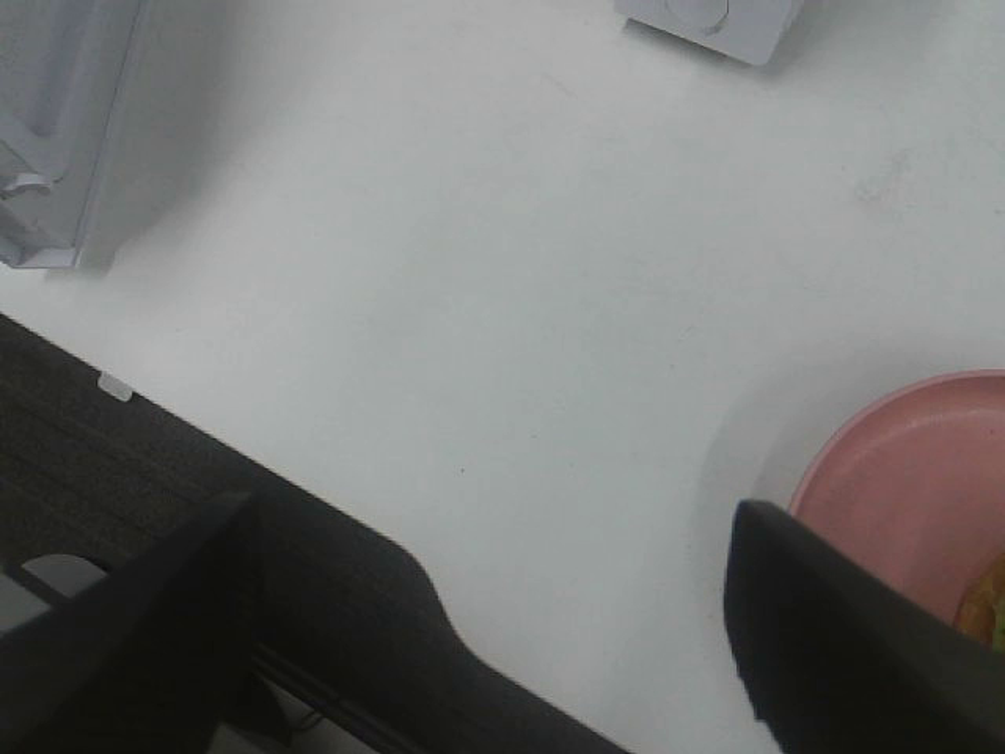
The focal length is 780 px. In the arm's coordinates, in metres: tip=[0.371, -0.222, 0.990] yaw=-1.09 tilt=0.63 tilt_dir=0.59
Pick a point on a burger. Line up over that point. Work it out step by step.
Burger: at (990, 605)
Spot straight below the gripper: (534, 556)
Offset right in the picture ≈ 0.181 m
Offset up in the picture ≈ -0.019 m
Picture right, in the arm's axes = (cos(yaw), sin(yaw)) = (cos(-1.09), sin(-1.09)) = (0.462, -0.887)
Picture up, in the arm's axes = (-sin(yaw), cos(yaw)) = (0.887, 0.462)
Move = offset right × picture right + offset up × picture up = 0.181 × (0.462, -0.887) + (-0.019) × (0.887, 0.462) = (0.067, -0.169) m
Goal = tip + move = (0.371, -0.222) + (0.067, -0.169) = (0.438, -0.391) m
Length of the move = √(0.067² + (-0.169)²) = 0.182 m
Lined up before moving (within 0.02 m)? 0.182 ≥ 0.02, so no
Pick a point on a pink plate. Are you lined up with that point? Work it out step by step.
Pink plate: at (911, 489)
Spot straight below the gripper: (534, 556)
Offset right in the picture ≈ 0.170 m
Offset up in the picture ≈ 0.030 m
Picture right, in the arm's axes = (cos(yaw), sin(yaw)) = (cos(-1.09), sin(-1.09)) = (0.462, -0.887)
Picture up, in the arm's axes = (-sin(yaw), cos(yaw)) = (0.887, 0.462)
Move = offset right × picture right + offset up × picture up = 0.170 × (0.462, -0.887) + 0.030 × (0.887, 0.462) = (0.105, -0.137) m
Goal = tip + move = (0.371, -0.222) + (0.105, -0.137) = (0.476, -0.359) m
Length of the move = √(0.105² + (-0.137)²) = 0.173 m
Lined up (within 0.02 m)? 0.173 ≥ 0.02, so no
